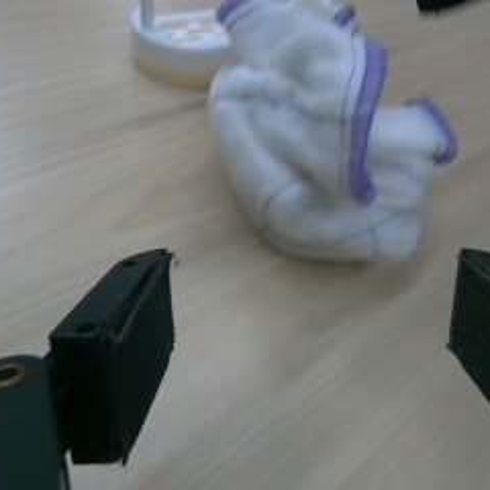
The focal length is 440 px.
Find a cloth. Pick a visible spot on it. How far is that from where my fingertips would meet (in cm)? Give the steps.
Where the fingertips would meet: at (315, 274), depth ≈ 11.4 cm
Cloth: at (333, 158), depth ≈ 16.5 cm
Forward = object depth - fingertip depth = 16.5 - 11.4 = 5.1 cm
Right of the fingertips ≈ 1.1 cm
Down from the fingertips ≈ -4.0 cm
Distance = sqrt(forward^2 + right^2 + down^2) = sqrt(5.1^2 + 1.1^2 + (-4.0)^2) = 6.6 cm
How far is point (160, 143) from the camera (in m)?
0.235
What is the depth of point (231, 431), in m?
0.147
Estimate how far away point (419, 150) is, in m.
0.176
